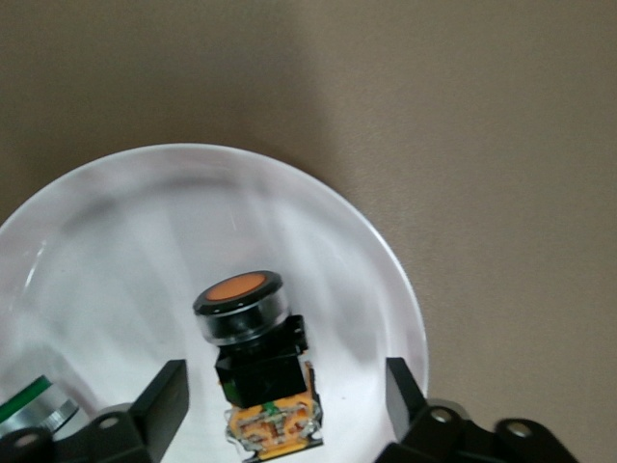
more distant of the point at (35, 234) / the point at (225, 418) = the point at (225, 418)
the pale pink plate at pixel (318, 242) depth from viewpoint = 15.5cm
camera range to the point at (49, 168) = 15.1cm
